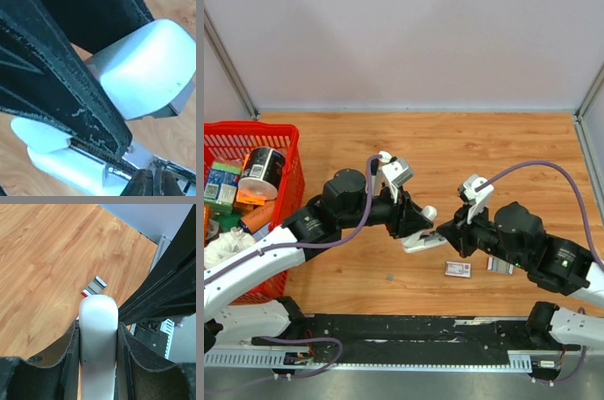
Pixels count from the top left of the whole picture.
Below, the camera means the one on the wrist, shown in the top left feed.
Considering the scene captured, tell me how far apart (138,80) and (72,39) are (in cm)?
5.0

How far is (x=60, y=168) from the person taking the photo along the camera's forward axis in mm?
194

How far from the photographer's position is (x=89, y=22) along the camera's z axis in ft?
0.494

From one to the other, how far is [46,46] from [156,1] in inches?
15.31

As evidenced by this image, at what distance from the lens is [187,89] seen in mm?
131

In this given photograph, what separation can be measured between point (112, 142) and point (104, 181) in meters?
0.059

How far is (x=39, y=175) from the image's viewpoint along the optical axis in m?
0.444

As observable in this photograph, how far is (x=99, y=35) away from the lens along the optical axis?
0.499 ft

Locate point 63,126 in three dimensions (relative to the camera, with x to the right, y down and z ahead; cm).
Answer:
(-1.1, 1.0, 14.3)

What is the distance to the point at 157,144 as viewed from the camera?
41.6 centimetres

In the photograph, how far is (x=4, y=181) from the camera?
0.455 metres

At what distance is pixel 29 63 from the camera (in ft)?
0.421

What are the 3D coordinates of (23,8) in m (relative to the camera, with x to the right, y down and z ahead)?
(-0.019, -0.023, 0.113)
